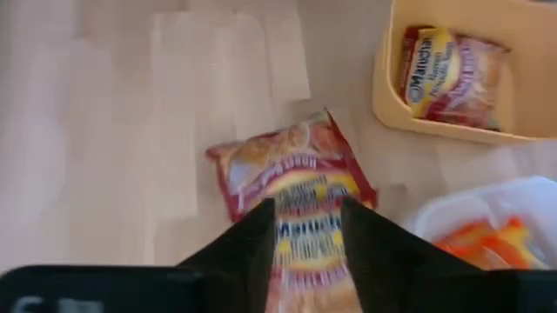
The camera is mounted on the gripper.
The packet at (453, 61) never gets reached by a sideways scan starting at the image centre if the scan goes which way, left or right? Left.
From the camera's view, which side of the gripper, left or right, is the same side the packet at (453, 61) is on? Right.
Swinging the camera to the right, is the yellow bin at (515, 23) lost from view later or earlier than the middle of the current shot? Later.
